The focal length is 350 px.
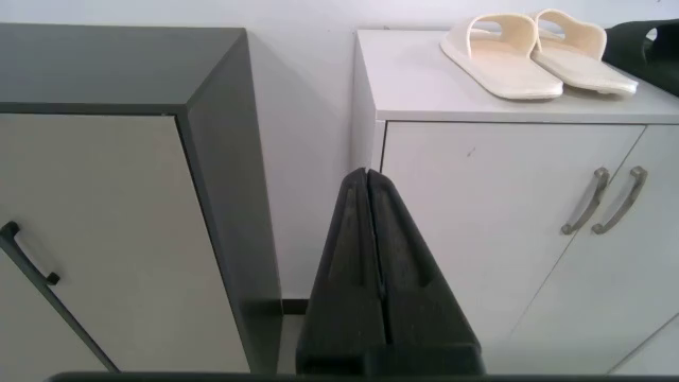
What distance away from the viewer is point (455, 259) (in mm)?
386

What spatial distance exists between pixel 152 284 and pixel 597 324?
0.61 metres

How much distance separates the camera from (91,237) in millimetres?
364

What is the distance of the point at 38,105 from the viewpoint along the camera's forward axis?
285 millimetres

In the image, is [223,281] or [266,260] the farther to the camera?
[266,260]

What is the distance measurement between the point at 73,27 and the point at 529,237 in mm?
626

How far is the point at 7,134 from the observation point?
286 mm

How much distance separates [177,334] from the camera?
485 millimetres

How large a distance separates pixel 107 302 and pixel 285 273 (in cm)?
39.4

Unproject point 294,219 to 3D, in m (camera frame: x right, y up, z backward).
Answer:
(-0.090, -0.044, -0.680)

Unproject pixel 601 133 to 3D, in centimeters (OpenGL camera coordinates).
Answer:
(22.6, 5.5, -29.6)

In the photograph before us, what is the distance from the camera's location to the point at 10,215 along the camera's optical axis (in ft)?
1.12

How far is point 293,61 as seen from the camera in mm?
493

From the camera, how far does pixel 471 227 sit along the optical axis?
35.8cm

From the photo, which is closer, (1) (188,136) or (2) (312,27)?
(1) (188,136)

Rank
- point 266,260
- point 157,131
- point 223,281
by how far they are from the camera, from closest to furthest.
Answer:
point 157,131 < point 223,281 < point 266,260

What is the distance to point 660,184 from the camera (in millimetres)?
337

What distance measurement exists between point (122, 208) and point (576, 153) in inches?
17.04

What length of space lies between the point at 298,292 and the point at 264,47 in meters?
0.56

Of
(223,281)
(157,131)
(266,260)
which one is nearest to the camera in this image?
(157,131)

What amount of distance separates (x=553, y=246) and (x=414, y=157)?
0.683ft

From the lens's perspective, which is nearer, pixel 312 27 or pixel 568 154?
pixel 568 154

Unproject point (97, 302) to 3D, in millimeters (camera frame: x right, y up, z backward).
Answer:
(-313, -137, -439)
